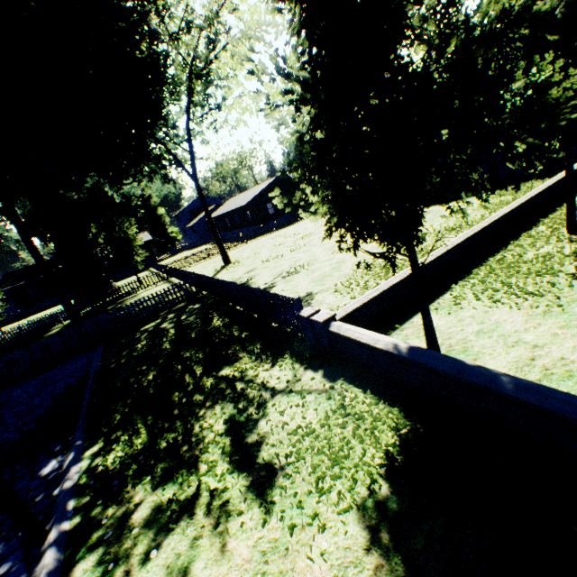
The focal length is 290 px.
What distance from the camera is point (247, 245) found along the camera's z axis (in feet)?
109

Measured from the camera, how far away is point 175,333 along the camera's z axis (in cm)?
1225

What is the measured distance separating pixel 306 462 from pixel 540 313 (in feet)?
18.0

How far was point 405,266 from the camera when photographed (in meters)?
10.6

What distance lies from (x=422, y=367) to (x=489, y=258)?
6250 mm

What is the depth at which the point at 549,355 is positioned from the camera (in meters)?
4.80

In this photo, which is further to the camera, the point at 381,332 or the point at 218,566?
the point at 381,332

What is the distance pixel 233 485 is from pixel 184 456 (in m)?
1.44

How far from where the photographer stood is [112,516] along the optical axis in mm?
4699

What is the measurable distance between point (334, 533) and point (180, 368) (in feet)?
22.4

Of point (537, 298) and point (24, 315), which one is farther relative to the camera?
point (24, 315)

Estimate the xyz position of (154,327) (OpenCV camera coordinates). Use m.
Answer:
(-6.58, 1.93, 14.19)

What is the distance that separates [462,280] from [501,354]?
357 centimetres

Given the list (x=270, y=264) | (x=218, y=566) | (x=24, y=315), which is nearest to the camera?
(x=218, y=566)

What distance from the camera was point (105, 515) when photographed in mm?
4762

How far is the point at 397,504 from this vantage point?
350 centimetres

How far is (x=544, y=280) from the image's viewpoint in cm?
689

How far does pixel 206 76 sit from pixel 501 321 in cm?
2219

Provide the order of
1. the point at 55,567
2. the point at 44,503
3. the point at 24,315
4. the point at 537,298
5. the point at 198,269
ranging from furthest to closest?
the point at 24,315
the point at 198,269
the point at 537,298
the point at 44,503
the point at 55,567

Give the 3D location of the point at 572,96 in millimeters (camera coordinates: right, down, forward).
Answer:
(7402, -5001, 7531)

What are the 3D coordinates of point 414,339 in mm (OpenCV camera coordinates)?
(2803, 1135, 6430)

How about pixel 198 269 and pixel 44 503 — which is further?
pixel 198 269

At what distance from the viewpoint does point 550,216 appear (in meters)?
10.4
